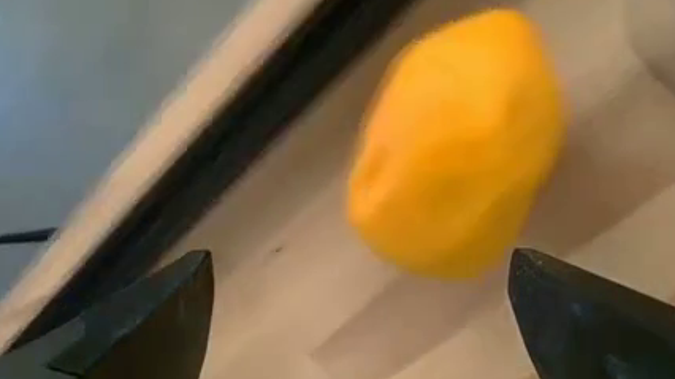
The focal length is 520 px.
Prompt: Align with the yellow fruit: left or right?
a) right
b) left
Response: a

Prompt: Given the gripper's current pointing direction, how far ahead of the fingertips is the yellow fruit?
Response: 2.6 cm

